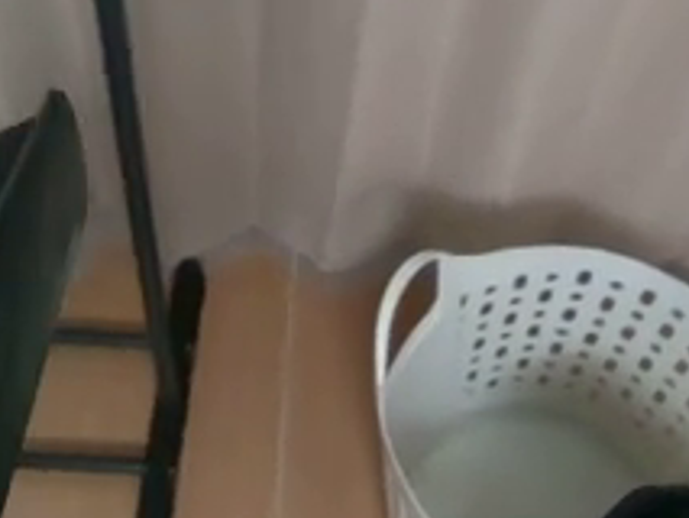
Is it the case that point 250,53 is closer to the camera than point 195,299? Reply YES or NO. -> YES.
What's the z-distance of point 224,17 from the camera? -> The camera is 104.9 cm from point 224,17.
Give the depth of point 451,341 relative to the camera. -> Point 451,341 sits about 109.4 cm away.
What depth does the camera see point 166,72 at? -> It's roughly 111.7 cm from the lens.
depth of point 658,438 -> 118.7 cm or so.
